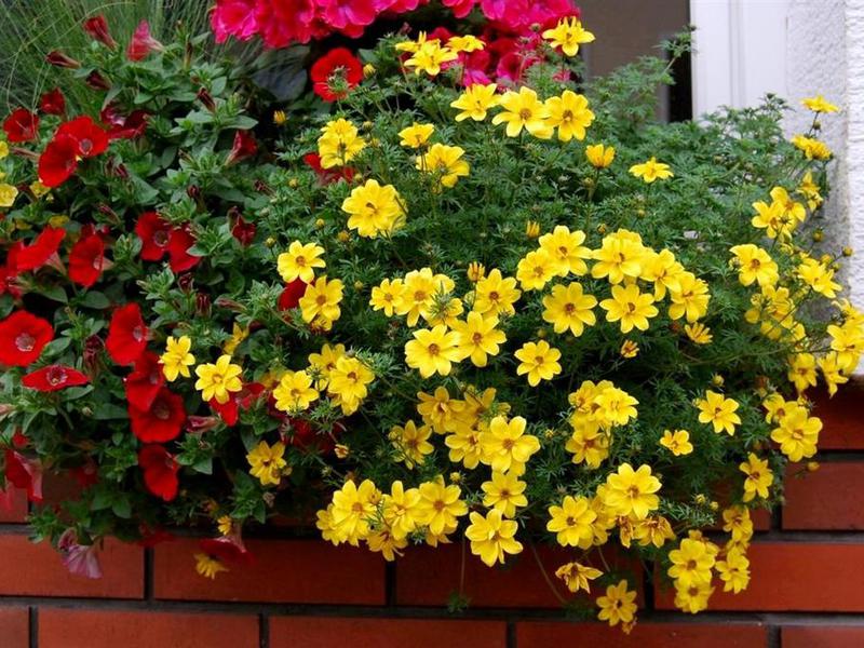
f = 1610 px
What's the real length of the red petunia located at <54, 378>, longest dimension?
A. 12 cm B. 6 cm
B
the yellow flower located at <374, 210>, width
A. 8 cm B. 12 cm C. 5 cm
C
